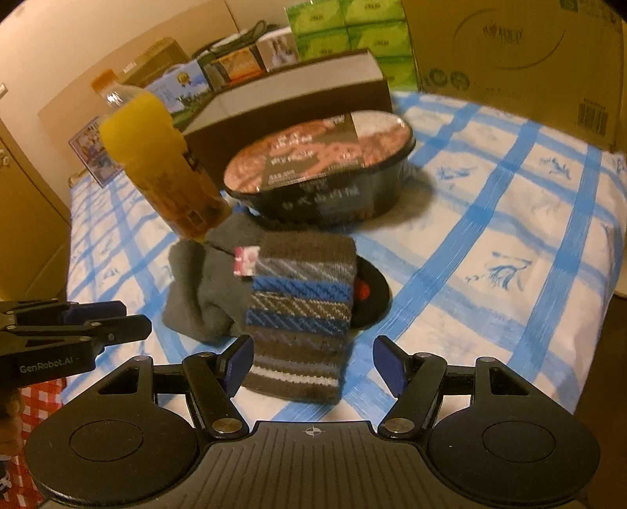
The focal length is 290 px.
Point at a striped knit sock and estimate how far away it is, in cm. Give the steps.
Pixel: (299, 311)
Edges: (290, 398), (307, 231)
Apparent size = sqrt((307 - 290)^2 + (398 - 231)^2) = 168 px
True size: about 14.6 cm
Distance from the camera = focal length * true size / apparent size = 290 * 14.6 / 168 = 25.2 cm
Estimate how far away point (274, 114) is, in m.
0.340
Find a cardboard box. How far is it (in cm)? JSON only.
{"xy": [499, 66], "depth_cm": 32.0}
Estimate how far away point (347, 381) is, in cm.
22.2
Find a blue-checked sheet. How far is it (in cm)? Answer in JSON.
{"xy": [497, 251], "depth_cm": 24.3}
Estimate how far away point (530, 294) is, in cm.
20.6
